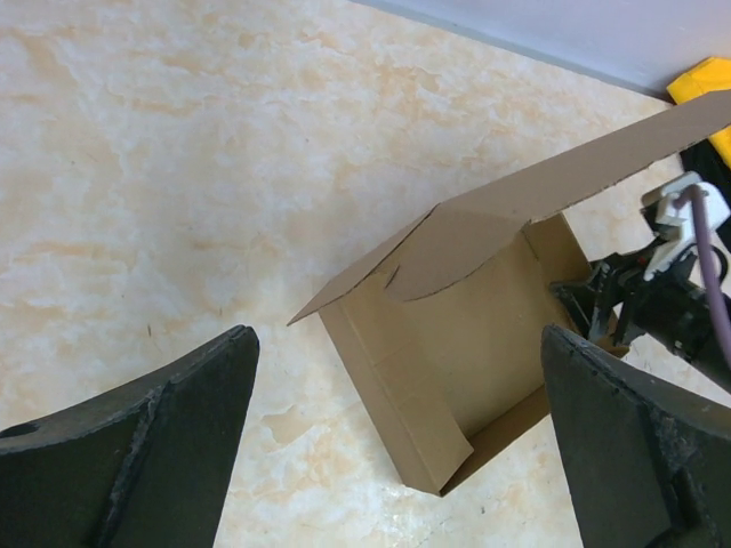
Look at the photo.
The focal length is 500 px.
What is the depth value of the spot at pixel (123, 183)?
Close to 43 centimeters.

Along the viewing direction, how far away is the spot at pixel (29, 135)?
Maybe 41 centimeters.

What is the range offset of the spot at pixel (187, 140) behind the spot at pixel (631, 284)?
The gap is 7 centimeters.

What's the distance between the spot at pixel (187, 140) and the spot at pixel (123, 183)?
Just about 7 centimeters.

The spot at pixel (70, 203) and the spot at pixel (631, 284): distance?
About 46 centimeters, straight-line.

How much distance separates the camera from the spot at pixel (406, 333)?
Approximately 41 centimeters.

what is distance between the spot at pixel (207, 204) and the spot at pixel (29, 135)
Roughly 14 centimeters.

